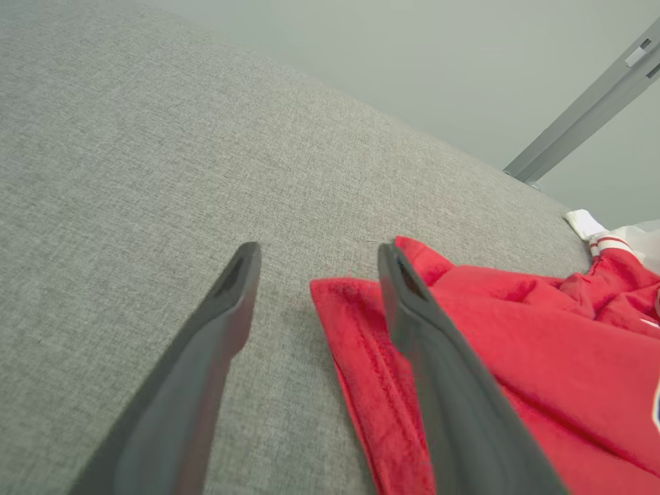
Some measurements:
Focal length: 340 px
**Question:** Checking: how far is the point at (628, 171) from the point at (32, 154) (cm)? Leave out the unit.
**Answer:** 79.4

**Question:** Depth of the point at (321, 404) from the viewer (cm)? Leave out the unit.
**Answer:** 12.7

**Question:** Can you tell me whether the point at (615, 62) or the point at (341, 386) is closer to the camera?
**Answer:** point at (341, 386)

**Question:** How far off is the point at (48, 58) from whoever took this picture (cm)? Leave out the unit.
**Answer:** 18.1

